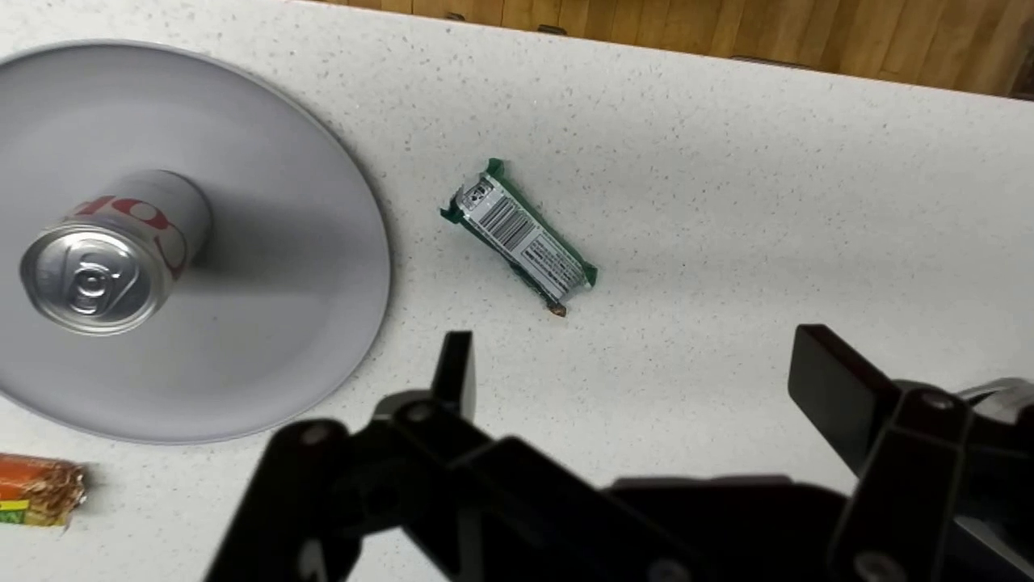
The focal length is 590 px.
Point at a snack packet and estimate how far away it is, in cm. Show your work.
Position in the image: (36, 489)
Opposite edges: (37, 526), (45, 458)
Apparent size = √((45 - 37)² + (526 - 458)²) = 68 px
Physical size ≈ 4.7 cm
Depth = focal length × physical size / apparent size = 590 × 4.7 / 68 = 40.8 cm
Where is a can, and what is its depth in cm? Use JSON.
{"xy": [130, 238], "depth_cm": 26.5}
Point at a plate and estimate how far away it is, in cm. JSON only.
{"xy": [275, 348], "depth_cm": 41.4}
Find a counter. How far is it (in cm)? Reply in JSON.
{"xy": [808, 203], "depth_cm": 47.3}
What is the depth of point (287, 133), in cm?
35.2
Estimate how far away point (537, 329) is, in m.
0.466
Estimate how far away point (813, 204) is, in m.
0.475
